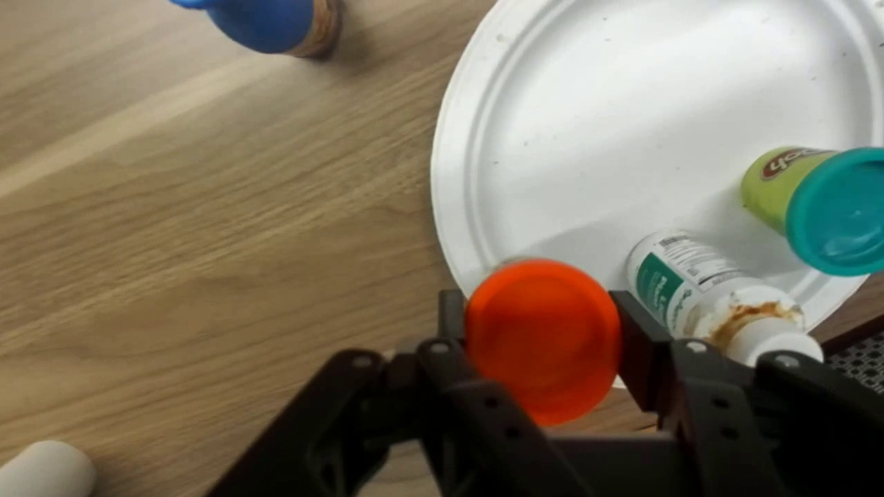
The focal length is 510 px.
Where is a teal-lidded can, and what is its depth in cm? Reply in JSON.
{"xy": [838, 207], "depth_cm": 19.8}
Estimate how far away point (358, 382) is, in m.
0.109
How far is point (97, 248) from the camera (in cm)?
26.2
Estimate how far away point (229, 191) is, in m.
0.251
